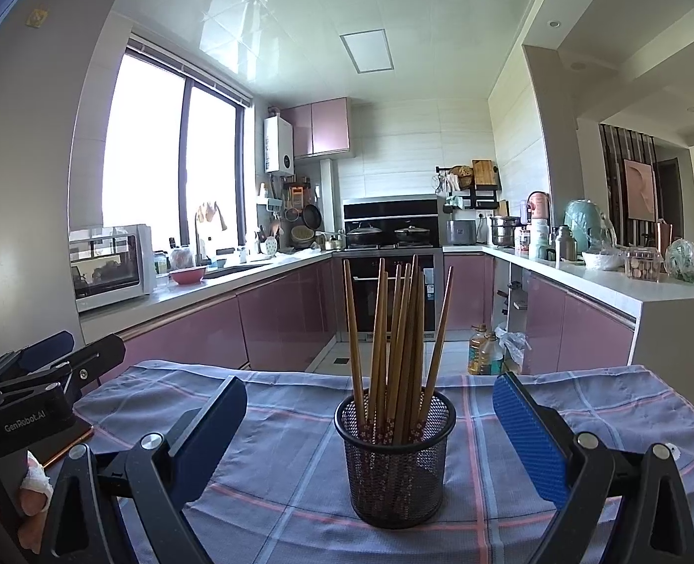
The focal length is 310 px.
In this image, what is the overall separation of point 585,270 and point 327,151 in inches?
97.37

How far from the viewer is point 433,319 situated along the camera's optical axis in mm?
2461

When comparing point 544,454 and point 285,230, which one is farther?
point 285,230

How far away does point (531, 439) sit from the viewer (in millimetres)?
74

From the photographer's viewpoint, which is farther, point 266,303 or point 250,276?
point 266,303

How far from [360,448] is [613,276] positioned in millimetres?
971

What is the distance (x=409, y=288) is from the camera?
0.276 m

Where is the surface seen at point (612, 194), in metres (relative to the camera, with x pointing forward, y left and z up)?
(2.348, -2.954, 1.037)

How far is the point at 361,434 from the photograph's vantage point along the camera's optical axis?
219 mm

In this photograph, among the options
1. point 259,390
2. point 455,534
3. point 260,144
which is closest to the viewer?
point 455,534

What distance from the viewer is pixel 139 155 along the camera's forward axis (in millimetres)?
1336

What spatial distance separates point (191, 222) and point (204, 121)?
32.09 inches

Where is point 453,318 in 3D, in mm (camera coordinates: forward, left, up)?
(2426, -889, -300)

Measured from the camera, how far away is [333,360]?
2.293 metres

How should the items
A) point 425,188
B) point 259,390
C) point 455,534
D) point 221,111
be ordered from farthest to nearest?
1. point 425,188
2. point 221,111
3. point 259,390
4. point 455,534

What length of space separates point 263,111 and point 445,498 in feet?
9.830

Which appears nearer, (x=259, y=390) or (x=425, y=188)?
(x=259, y=390)

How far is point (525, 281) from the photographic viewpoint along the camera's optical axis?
1.436 m

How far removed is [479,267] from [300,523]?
2.397m

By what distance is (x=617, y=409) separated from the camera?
0.244 m

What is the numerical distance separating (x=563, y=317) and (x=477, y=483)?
0.885 metres

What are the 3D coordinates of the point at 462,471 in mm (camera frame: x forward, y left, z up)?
(235, -108, -182)

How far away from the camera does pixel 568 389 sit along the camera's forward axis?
0.322 meters
